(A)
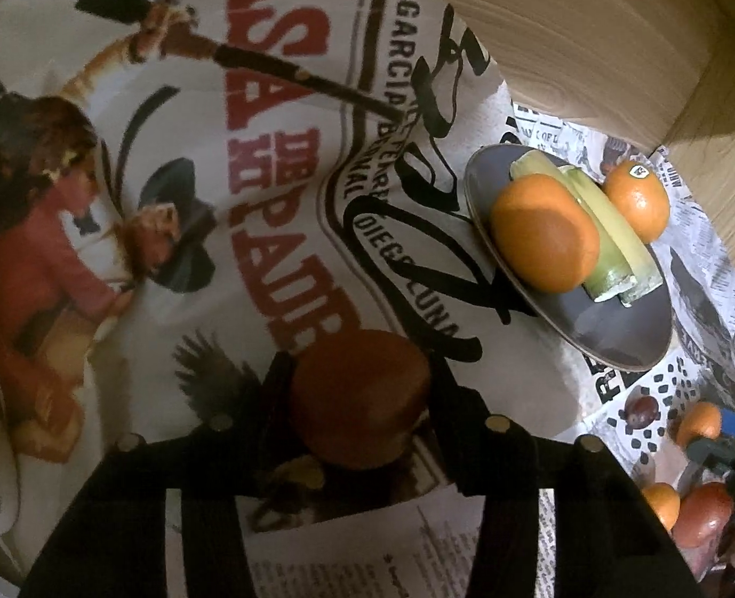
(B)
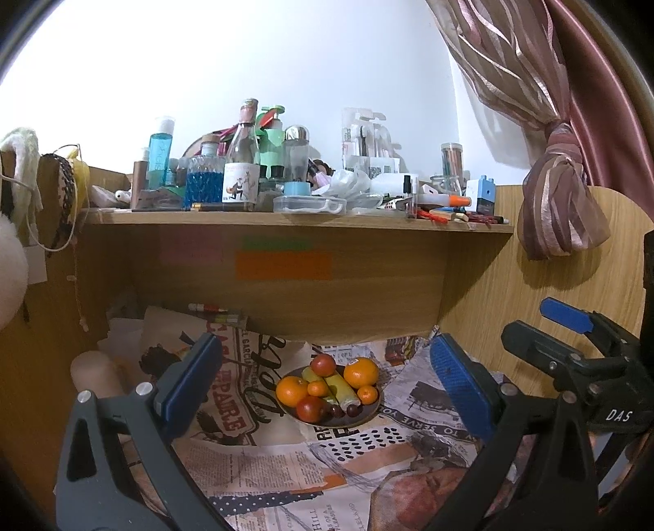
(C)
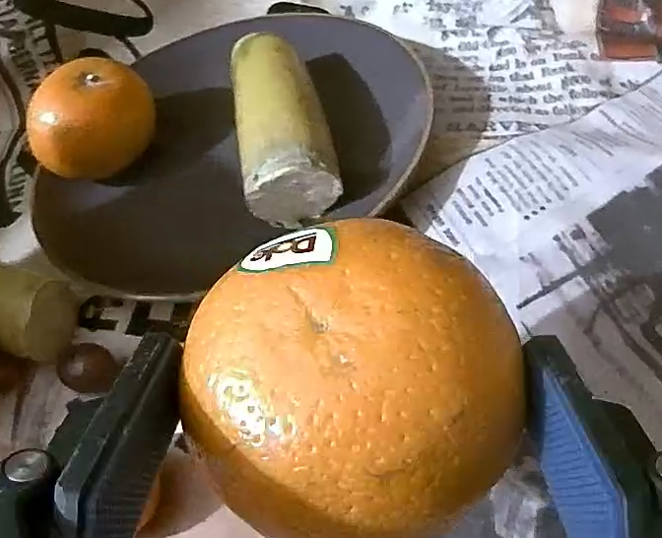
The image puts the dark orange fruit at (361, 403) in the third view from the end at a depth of 8.9 centimetres.
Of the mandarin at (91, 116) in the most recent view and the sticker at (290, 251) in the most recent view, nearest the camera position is the sticker.
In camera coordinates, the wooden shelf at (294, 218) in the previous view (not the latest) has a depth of 30.0 centimetres.
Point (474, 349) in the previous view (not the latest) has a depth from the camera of 48.8 centimetres.
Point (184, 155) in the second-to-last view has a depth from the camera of 43.0 centimetres.
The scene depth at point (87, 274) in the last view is 22.7 centimetres.
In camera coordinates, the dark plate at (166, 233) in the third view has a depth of 25.4 centimetres.
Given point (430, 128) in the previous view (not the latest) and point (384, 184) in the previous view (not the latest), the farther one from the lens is point (430, 128) in the previous view (not the latest).
